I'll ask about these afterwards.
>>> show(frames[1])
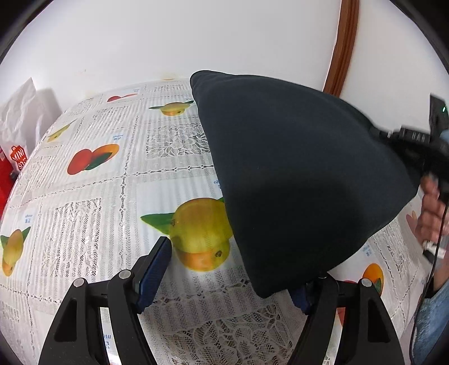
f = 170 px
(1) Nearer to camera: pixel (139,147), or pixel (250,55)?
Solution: pixel (139,147)
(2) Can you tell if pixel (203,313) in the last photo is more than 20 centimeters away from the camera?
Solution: no
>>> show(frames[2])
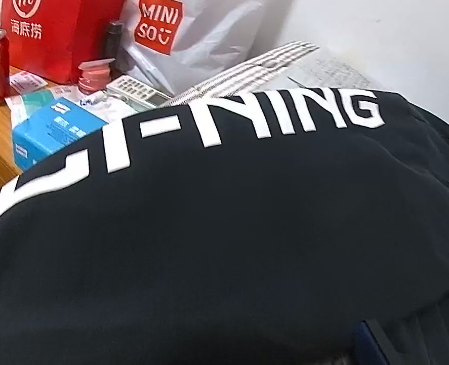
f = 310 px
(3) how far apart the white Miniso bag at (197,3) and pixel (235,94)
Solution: 24.0 centimeters
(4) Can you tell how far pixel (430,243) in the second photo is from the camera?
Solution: 15.6 centimeters
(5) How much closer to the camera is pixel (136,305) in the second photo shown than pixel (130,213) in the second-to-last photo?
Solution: 3.9 centimeters
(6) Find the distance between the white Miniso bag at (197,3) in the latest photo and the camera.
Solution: 37.4 centimeters
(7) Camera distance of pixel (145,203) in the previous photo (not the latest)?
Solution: 14.1 centimeters
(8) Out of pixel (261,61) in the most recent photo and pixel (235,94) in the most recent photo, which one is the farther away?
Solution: pixel (261,61) in the most recent photo
